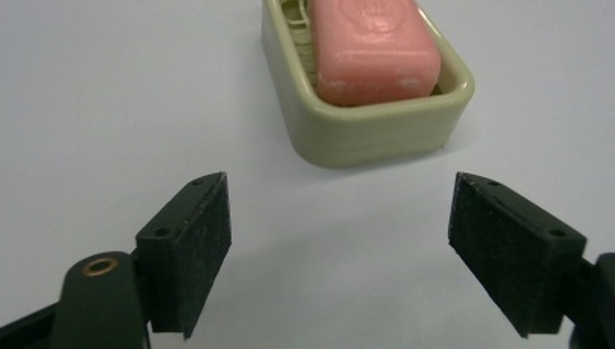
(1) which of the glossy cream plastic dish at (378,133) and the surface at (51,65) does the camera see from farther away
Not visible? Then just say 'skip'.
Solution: The surface at (51,65)
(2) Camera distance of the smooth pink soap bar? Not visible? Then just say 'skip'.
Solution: 140 mm
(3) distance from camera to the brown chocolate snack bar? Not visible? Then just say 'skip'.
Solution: skip
